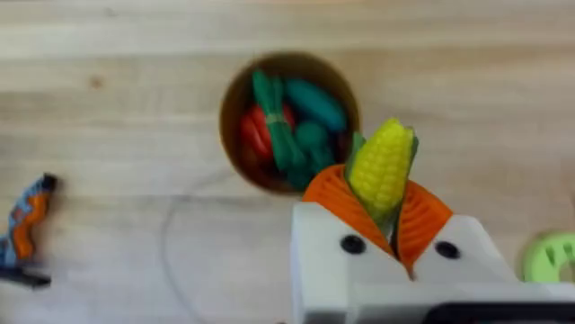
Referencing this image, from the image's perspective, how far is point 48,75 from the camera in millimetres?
438

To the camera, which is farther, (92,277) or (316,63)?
(92,277)

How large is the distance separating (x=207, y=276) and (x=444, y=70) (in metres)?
0.385

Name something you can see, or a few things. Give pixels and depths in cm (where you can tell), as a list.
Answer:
- vegetable [382, 166]
- bucket [289, 121]: 32.5 cm

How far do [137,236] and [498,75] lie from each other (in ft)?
1.596

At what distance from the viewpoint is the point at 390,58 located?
1.359 ft

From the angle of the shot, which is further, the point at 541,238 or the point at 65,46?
the point at 65,46

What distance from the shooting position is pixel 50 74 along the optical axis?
1.437 feet

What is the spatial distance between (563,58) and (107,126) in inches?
22.78

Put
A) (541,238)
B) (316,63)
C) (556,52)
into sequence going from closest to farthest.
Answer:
(316,63)
(541,238)
(556,52)

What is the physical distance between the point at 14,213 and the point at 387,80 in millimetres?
483

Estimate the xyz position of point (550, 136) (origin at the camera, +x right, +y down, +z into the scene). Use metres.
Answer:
(0.317, -0.035, 0.391)

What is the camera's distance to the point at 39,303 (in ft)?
1.306

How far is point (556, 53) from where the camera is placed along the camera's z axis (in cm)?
40.3

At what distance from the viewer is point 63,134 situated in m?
0.426

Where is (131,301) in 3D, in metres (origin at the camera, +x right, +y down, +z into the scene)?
(-0.184, 0.163, 0.392)

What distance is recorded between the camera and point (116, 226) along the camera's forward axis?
0.406 m

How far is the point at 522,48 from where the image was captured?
0.406m
